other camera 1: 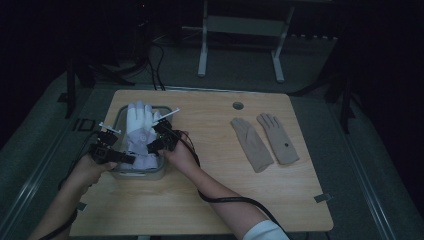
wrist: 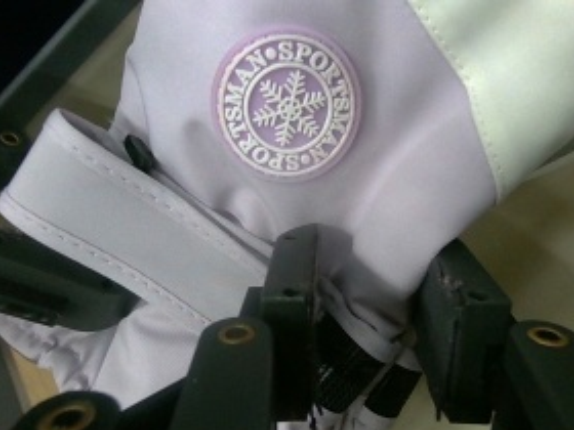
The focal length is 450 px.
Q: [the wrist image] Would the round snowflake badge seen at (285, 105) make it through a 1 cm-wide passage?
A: No
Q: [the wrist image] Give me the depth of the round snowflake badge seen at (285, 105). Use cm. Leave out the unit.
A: 8.6
